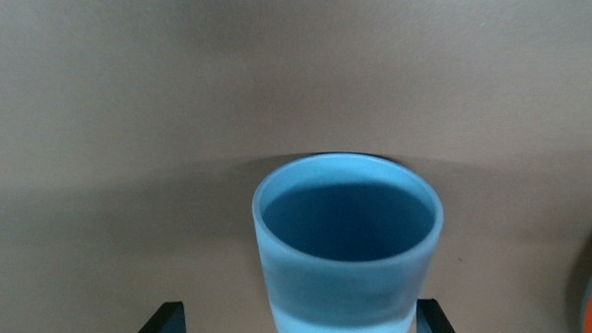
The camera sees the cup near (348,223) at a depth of 19.8cm.
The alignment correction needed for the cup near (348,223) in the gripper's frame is 2.2cm to the right and 2.6cm up.
